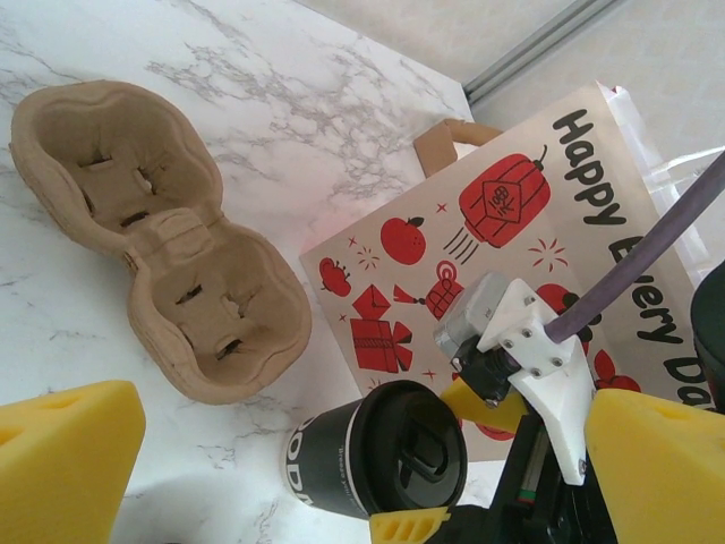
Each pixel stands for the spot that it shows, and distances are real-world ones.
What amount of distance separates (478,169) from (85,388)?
251 millimetres

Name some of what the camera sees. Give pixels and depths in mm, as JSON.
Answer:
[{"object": "cup carrier", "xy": [170, 261], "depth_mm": 266}]

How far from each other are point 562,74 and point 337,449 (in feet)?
2.403

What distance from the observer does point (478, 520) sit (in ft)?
0.548

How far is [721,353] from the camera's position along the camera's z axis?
0.361 ft

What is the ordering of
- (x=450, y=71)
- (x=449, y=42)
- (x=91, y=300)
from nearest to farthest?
(x=91, y=300)
(x=449, y=42)
(x=450, y=71)

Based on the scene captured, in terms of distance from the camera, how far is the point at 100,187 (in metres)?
0.291

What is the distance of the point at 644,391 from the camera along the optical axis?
252 mm

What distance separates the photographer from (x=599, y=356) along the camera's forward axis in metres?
0.263

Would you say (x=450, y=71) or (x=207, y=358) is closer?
(x=207, y=358)

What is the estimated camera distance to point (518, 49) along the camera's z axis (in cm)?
76.1

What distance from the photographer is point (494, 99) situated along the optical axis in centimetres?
82.6

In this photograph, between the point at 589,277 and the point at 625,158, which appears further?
the point at 589,277

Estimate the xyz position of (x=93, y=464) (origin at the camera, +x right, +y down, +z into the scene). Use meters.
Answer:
(-0.049, 0.035, 0.080)

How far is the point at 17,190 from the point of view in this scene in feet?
0.903

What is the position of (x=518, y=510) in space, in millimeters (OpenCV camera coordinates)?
(59, 90, 165)

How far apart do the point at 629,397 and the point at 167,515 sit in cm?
27.9

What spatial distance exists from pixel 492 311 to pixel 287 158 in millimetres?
317
